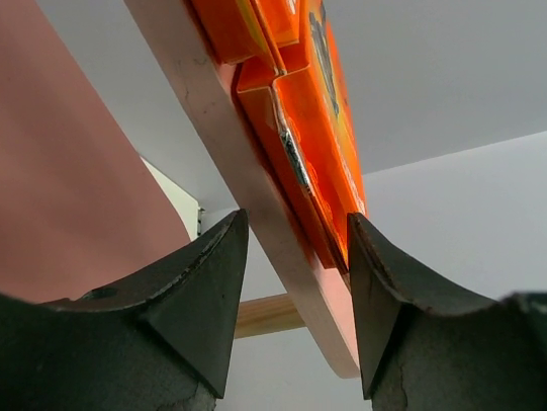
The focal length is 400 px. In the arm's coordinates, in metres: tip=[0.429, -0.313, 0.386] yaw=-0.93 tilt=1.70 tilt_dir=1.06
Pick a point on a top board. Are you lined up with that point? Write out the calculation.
Top board: pixel (213, 128)
Spot straight below the gripper: (299, 218)
Offset right in the image ≈ -0.044 m
Offset up in the image ≈ -0.005 m, after correcting for the viewing angle (in raw pixels, the point is above the landing spot)
Image right, in the arm's axes = (cos(yaw), sin(yaw)) = (cos(-0.93), sin(-0.93)) = (0.598, -0.802)
Image up, in the arm's axes = (-sin(yaw), cos(yaw)) = (0.802, 0.598)
Move = offset right * image right + offset up * image up = -0.044 * (0.598, -0.802) + (-0.005) * (0.802, 0.598) = (-0.030, 0.032) m
Goal = tip + move = (0.429, -0.313) + (-0.030, 0.032) = (0.399, -0.281) m
Length of the move = sqrt((-0.030)^2 + 0.032^2) = 0.044 m
Lined up (within 0.02 m)? 0.044 >= 0.02, so no
